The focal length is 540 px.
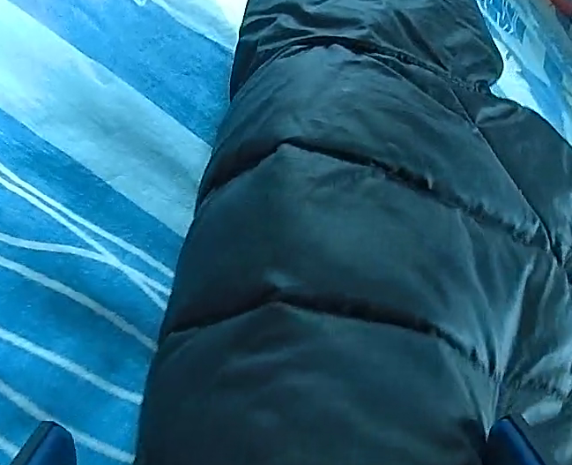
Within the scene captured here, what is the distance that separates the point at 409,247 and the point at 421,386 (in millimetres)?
31

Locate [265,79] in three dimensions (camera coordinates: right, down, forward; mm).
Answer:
(-6, -45, 153)

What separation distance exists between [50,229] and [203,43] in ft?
0.377

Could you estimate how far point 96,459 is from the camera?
4.79 inches

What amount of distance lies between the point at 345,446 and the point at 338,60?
10.5 cm

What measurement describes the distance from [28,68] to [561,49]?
0.886 m

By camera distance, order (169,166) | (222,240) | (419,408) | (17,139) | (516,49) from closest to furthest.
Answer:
(419,408) → (222,240) → (17,139) → (169,166) → (516,49)

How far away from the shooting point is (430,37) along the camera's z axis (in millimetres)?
166

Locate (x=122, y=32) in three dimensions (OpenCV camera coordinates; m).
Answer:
(-0.062, -0.078, 0.190)

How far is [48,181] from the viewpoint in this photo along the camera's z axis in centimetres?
14.6

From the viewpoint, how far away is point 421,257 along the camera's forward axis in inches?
4.56

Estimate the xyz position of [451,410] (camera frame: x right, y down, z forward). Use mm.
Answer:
(33, 35, 99)

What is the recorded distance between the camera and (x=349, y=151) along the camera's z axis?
127 millimetres

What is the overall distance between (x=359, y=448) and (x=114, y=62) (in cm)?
15.5

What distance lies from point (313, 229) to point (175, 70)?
11.6cm

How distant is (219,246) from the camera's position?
121mm

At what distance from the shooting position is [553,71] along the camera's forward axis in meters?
0.656

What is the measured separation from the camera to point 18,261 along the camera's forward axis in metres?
0.130

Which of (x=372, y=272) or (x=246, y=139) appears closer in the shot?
(x=372, y=272)

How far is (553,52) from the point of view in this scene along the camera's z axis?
2.365ft

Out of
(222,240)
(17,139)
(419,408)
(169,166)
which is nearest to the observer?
(419,408)

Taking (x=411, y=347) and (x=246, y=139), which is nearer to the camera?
(x=411, y=347)

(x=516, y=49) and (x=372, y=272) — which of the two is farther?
(x=516, y=49)
